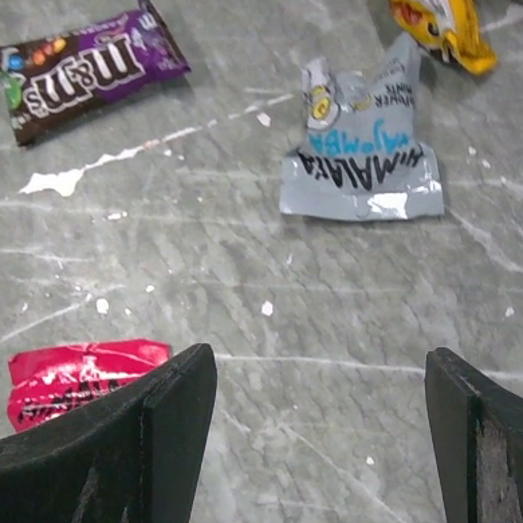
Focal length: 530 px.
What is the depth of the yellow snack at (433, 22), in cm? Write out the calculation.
Actual span ≈ 3.7 cm
Opposite edges: (409, 33), (473, 5)
Span in the image = √((473 − 409)² + (33 − 5)²) = 70 px
Distance = focal length × actual span ÷ span in the image = 530 × 3.7 ÷ 70 = 28.0 cm
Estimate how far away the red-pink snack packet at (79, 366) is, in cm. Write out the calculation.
Actual span ≈ 7.9 cm
Opposite edges: (10, 397), (144, 339)
Span in the image = √((144 − 10)² + (397 − 339)²) = 146 px
Distance = focal length × actual span ÷ span in the image = 530 × 7.9 ÷ 146 = 28.7 cm
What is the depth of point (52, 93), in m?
0.30
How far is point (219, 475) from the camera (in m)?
0.28
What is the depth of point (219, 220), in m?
0.30
